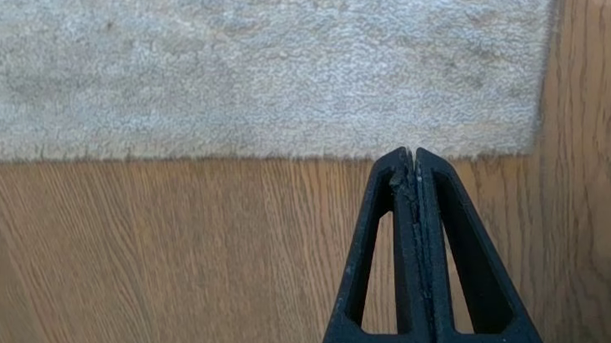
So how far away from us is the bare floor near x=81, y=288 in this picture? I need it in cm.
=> The camera is 56.9 cm from the bare floor near x=81, y=288.
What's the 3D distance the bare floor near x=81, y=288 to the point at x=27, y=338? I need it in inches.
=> About 4.0 in.
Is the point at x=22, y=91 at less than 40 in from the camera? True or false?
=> True
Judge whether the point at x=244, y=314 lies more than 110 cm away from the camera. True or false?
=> False
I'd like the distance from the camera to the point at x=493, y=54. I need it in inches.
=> Close to 15.9 in.
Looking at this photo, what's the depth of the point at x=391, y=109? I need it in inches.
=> I'd say 16.8 in.
